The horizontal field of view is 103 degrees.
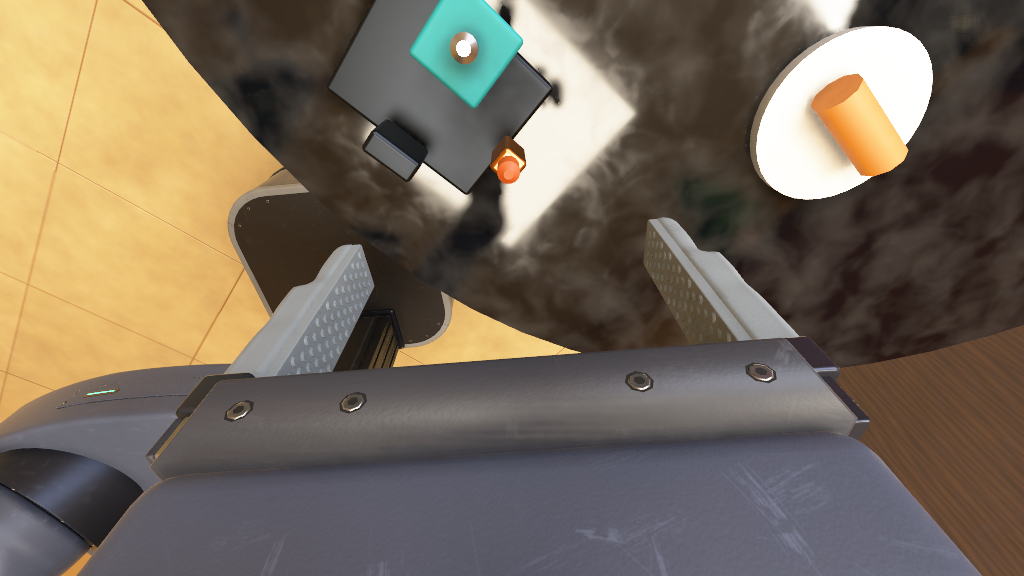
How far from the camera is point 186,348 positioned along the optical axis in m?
1.442

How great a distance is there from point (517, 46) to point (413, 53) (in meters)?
0.062

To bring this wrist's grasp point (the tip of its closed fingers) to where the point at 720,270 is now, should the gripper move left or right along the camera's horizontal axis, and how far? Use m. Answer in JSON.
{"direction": "right", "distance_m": 0.064}

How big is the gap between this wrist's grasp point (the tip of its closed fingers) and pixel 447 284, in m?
0.231

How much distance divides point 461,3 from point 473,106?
0.176ft

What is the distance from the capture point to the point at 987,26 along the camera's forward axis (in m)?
0.279

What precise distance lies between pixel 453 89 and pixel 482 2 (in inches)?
1.90

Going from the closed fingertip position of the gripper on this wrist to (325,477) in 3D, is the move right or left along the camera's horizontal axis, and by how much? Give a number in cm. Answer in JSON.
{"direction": "left", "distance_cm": 2.5}

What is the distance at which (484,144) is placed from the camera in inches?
11.63

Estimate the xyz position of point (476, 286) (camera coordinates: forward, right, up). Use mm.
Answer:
(389, -34, 1)

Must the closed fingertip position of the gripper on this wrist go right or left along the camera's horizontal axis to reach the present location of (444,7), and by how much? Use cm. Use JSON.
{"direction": "left", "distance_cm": 3.5}

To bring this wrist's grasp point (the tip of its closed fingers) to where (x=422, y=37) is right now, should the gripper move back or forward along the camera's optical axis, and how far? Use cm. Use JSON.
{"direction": "forward", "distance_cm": 7.3}

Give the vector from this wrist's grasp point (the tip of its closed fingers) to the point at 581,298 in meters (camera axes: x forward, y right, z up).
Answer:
(0.235, 0.071, -0.024)

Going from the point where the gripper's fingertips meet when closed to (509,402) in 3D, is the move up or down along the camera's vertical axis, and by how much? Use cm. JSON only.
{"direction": "down", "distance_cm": 3.3}

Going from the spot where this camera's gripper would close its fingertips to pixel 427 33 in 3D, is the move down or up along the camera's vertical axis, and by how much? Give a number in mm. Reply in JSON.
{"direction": "up", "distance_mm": 134}

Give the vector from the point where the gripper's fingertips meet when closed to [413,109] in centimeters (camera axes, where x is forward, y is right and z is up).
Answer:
(11.8, -6.5, 11.0)

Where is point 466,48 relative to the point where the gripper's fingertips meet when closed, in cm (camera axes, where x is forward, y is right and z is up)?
(6.3, -2.3, 11.9)

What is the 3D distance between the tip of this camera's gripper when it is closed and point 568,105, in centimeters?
19.0

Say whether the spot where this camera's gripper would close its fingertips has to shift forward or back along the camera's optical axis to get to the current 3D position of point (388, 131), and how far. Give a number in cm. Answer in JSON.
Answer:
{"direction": "forward", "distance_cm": 10.3}

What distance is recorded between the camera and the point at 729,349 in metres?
0.075
